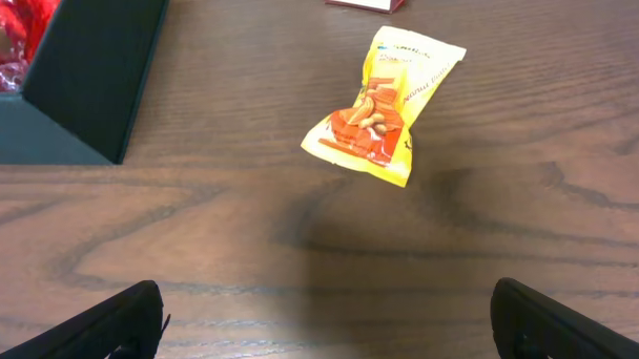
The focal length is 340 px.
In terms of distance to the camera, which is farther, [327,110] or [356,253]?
[327,110]

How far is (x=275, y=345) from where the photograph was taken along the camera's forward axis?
0.604 feet

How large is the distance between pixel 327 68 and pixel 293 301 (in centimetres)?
16.7

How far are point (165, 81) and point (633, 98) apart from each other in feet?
1.11

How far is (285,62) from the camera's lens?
26.1cm

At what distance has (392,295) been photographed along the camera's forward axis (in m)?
0.19

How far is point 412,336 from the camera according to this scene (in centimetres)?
18.3

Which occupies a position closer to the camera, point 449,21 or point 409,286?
point 409,286

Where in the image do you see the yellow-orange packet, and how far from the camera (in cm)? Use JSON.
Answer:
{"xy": [383, 103], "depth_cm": 19.9}

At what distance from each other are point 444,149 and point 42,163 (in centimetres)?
27.4

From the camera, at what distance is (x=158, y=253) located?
0.21 metres

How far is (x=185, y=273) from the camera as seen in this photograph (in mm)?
202

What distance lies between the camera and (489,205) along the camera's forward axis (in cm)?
20.9

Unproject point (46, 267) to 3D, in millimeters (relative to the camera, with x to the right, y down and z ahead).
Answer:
(-167, 54, 207)

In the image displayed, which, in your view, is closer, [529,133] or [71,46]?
[71,46]

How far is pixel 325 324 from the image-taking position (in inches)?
7.36

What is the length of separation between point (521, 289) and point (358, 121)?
0.434 feet

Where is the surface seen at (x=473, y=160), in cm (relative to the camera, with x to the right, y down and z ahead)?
(10.1, -1.3, 22.2)
